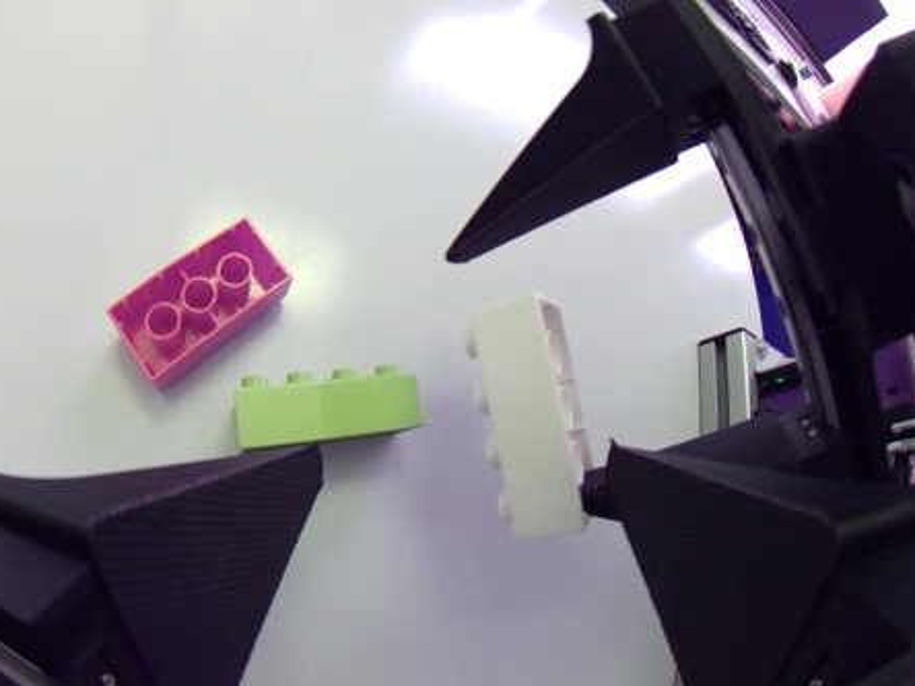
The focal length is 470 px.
1. How wide is the lime brick at 328,404 where the fingers would close on it in m?
0.021 m
2. I want to know how far the white brick at 528,415 is from the camera. (Unit: m)
0.117 m
3. Quick one: depth of the pink brick at 198,301 in m?
0.149 m
